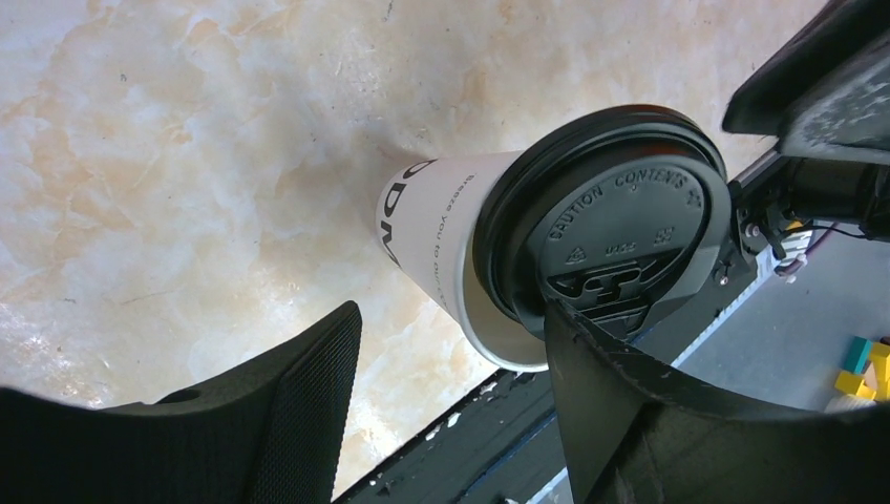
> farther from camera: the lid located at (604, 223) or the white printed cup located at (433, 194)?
white printed cup
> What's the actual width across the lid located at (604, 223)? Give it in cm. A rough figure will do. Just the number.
8
